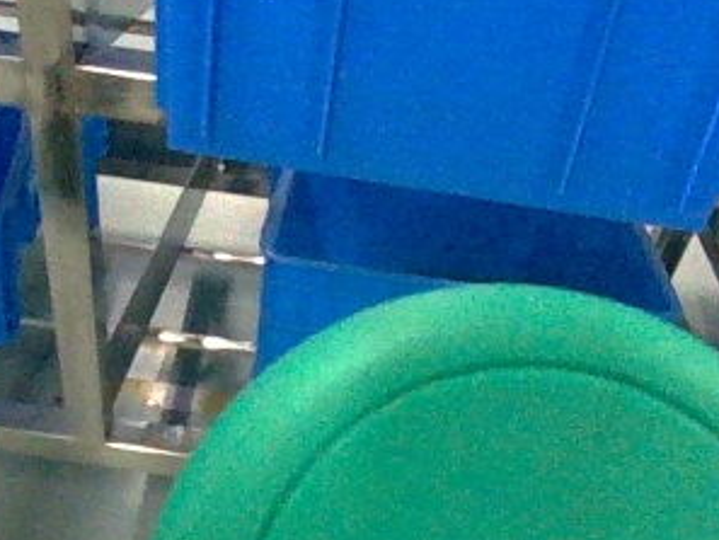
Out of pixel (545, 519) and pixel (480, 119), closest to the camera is pixel (545, 519).
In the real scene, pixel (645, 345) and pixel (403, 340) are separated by 17 millimetres, point to point.
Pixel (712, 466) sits 67 millimetres from the camera.
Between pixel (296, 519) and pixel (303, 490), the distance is 2 millimetres.
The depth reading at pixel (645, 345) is 68 millimetres.
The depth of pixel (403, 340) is 67 millimetres.
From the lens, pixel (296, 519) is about 64 millimetres away.
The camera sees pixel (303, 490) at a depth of 64 millimetres.
